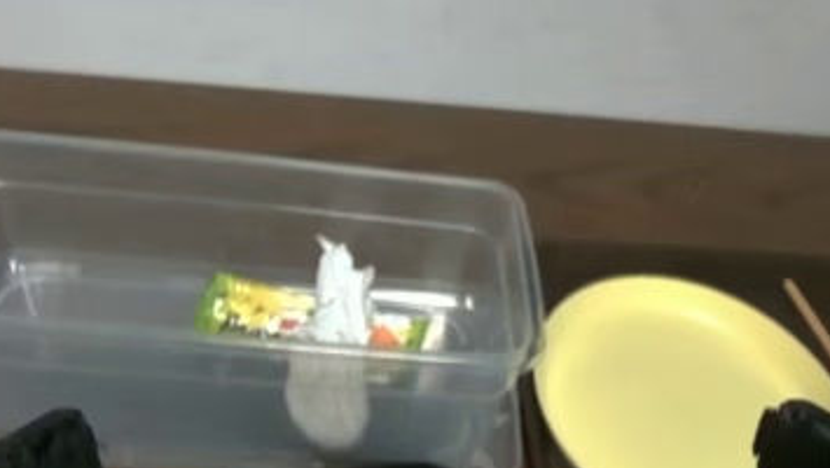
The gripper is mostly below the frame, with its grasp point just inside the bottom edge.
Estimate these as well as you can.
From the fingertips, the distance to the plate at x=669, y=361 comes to 16.3 inches.
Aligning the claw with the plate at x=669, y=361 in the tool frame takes 6.0 inches to the right and 9.4 inches down.
